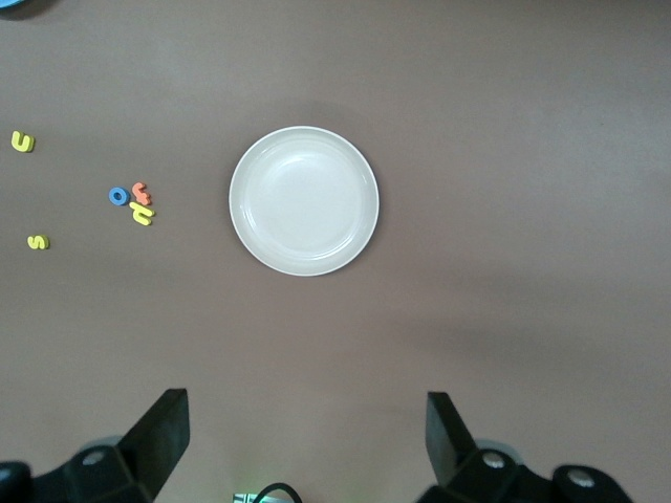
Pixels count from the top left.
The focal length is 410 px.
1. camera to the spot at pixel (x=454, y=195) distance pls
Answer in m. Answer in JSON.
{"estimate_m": 0.550}
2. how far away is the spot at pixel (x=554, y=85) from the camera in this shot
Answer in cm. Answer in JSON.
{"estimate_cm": 51.4}
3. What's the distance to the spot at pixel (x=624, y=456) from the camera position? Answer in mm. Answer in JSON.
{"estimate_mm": 618}
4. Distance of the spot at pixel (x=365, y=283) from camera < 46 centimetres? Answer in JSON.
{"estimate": false}
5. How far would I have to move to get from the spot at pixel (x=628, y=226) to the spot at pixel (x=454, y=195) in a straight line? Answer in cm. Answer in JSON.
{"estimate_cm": 24.2}
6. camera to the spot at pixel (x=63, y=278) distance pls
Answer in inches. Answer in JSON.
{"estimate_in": 23.7}
